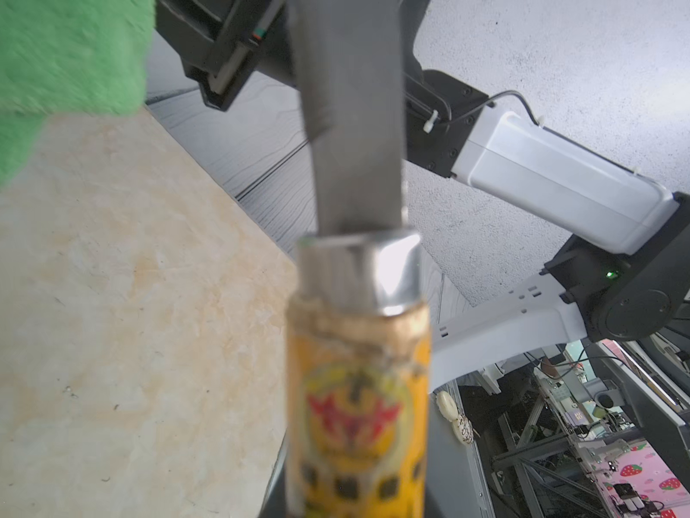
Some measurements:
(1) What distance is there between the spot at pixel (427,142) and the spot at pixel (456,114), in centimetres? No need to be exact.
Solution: 3 centimeters
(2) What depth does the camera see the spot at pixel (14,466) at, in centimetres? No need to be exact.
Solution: 18 centimeters
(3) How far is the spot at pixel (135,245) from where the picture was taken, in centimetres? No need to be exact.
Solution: 34 centimeters
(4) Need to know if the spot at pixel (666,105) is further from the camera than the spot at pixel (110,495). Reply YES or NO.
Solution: YES
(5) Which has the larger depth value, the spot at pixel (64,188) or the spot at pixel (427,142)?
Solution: the spot at pixel (64,188)
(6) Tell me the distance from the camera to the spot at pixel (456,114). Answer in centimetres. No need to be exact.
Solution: 23 centimeters
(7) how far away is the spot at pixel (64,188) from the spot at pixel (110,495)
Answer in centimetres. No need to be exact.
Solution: 29 centimeters
